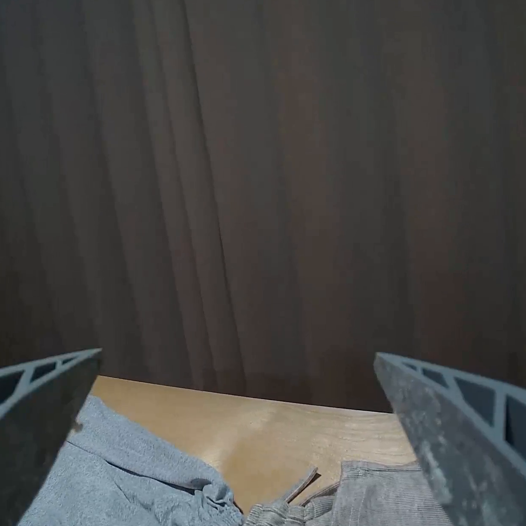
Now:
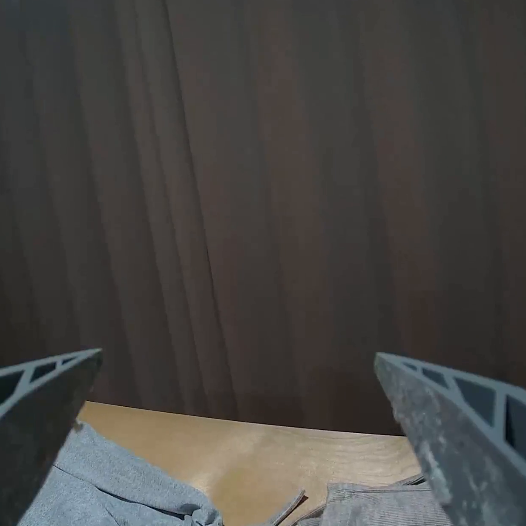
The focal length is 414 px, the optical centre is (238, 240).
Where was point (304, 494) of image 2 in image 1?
[317, 471]
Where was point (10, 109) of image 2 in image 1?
[21, 84]
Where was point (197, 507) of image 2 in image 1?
[208, 482]
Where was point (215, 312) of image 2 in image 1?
[226, 291]
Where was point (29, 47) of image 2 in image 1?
[40, 21]
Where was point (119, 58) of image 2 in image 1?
[132, 32]
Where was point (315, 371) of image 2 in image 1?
[326, 351]
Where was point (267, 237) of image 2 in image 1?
[280, 216]
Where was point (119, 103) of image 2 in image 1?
[131, 78]
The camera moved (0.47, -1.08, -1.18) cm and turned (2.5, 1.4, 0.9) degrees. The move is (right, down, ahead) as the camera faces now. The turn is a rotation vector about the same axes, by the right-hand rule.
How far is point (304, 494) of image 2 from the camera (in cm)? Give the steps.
In image 1: (317, 471)
Lens distortion: too large to triangulate
Depth by eye ≈ 37.5 cm
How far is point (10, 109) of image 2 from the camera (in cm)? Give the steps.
In image 1: (21, 84)
Lens distortion: too large to triangulate
Depth by eye ≈ 136.4 cm
